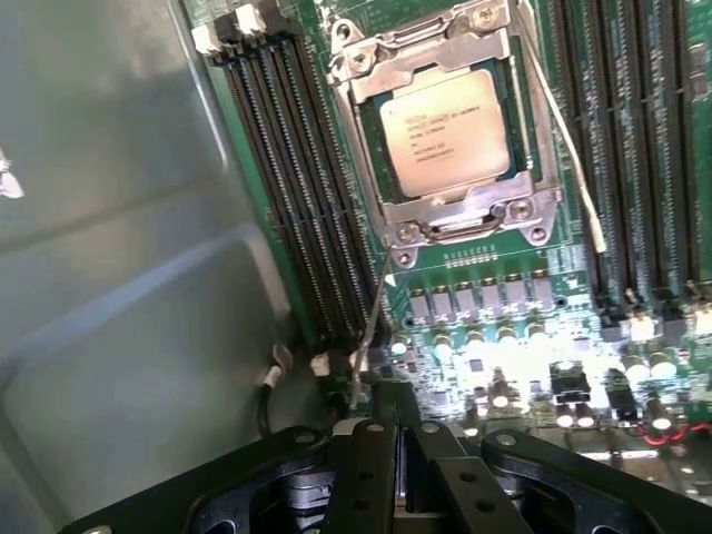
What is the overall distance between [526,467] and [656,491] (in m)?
0.02

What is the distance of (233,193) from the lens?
0.635 feet

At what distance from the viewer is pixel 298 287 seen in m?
0.21

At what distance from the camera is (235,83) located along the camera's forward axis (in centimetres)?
18.1

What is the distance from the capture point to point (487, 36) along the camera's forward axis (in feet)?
0.49

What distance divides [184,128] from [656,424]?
0.23 m

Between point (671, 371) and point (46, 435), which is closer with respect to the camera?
point (46, 435)

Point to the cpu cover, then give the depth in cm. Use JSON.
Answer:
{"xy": [428, 50], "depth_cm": 15.4}

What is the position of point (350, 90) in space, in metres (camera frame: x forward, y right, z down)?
(0.168, -0.002, -0.070)

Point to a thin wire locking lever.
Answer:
[368,334]

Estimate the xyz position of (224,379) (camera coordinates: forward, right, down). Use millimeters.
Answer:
(173, -52, 43)

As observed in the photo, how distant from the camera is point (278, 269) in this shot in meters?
0.21

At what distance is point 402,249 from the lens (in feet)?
0.63

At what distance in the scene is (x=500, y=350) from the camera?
7.78 inches

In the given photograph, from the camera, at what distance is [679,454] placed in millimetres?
183

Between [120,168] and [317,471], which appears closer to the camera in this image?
[317,471]

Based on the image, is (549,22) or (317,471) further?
(549,22)

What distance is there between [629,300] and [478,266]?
58mm

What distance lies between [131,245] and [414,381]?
0.468 feet
